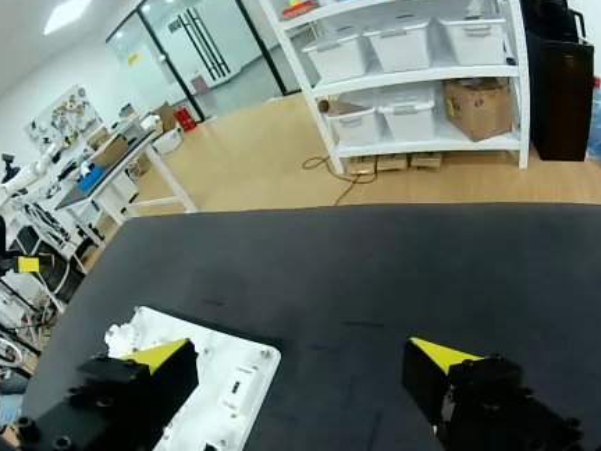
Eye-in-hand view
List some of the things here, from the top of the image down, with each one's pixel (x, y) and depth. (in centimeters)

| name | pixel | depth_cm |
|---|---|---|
| white storage bin | [473, 41] | 86.1 |
| white storage bin | [401, 43] | 99.7 |
| white storage bin | [338, 56] | 121.0 |
| white metal shelf | [443, 66] | 102.0 |
| cardboard box | [482, 109] | 111.0 |
| white storage bin | [406, 110] | 129.4 |
| cardboard box | [166, 113] | 326.6 |
| white storage bin | [361, 127] | 147.8 |
| white metal shelf | [447, 137] | 133.4 |
| cardboard box | [113, 151] | 149.6 |
| cardboard box | [427, 159] | 143.3 |
| cardboard box | [397, 160] | 153.4 |
| white workbench | [75, 201] | 143.7 |

